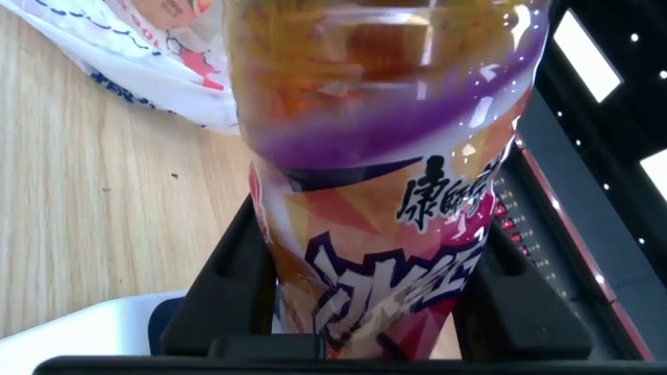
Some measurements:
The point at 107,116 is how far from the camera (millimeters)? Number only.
233
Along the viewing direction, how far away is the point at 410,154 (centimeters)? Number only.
6.0
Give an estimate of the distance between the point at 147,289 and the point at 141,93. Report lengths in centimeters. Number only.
12.8
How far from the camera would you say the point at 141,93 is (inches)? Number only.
9.1
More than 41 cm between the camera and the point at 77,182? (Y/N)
N
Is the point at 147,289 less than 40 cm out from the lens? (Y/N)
Y
